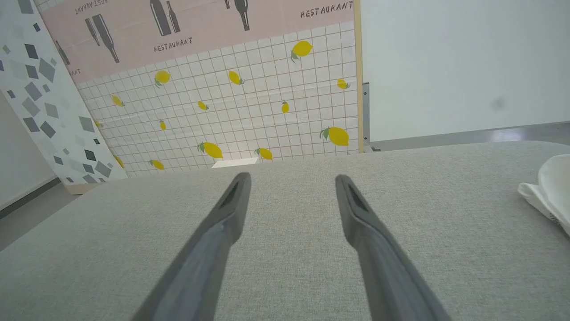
Find the distance between pixel x=287, y=133 and the camera. (in meters) Round it. Answer in a sentence.
Answer: The camera is 0.94m from pixel x=287, y=133.
What's the depth to pixel x=421, y=140 in meters? Round it. Tell me briefly.
Answer: Estimated at 1.05m.
what depth is pixel x=95, y=56 at
(in meters) Round it. Tell me briefly.
Answer: Approximately 0.91m.
